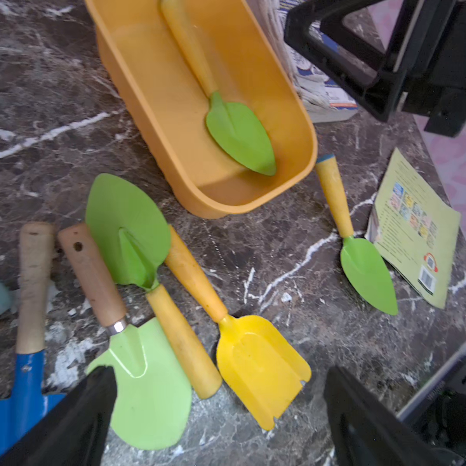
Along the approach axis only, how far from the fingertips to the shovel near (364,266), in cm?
23.3 cm.

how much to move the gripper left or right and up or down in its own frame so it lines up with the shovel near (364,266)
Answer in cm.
Right 19.6 cm / down 11.0 cm.

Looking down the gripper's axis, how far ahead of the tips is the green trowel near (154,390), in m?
0.082 m.

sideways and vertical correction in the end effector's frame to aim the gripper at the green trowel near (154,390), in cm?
Left 5.6 cm / down 12.9 cm.

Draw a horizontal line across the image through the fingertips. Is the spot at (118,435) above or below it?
Below.

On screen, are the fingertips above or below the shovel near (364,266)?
Below.

